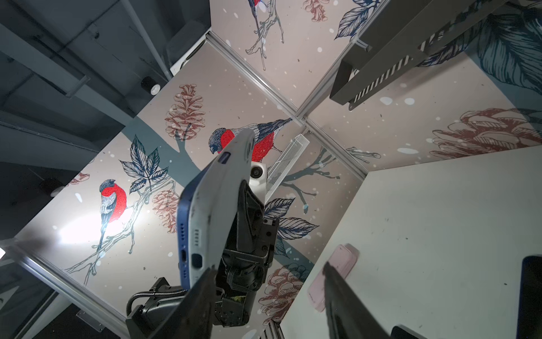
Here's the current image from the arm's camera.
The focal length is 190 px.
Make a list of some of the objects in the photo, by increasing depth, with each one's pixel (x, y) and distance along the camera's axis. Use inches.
- black object: [247, 257]; 9.0 in
- black object: [402, 35]; 10.7 in
- black object: [256, 172]; 12.2 in
- pink plastic case: [343, 259]; 24.3 in
- grey metal beam: [322, 91]; 25.1 in
- grey metal beam: [56, 279]; 25.6 in
- grey metal beam: [356, 169]; 36.0 in

